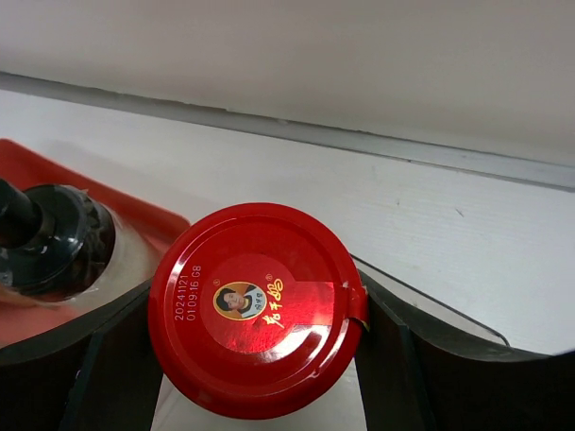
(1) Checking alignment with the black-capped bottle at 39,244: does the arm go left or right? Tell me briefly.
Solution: With respect to the fingers, the black-capped bottle at 39,244 is located on the left.
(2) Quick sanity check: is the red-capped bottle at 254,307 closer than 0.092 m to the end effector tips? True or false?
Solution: true
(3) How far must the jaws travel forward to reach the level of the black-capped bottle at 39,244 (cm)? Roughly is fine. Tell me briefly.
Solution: The approach-axis offset between the TCP and the black-capped bottle at 39,244 is 2 cm.
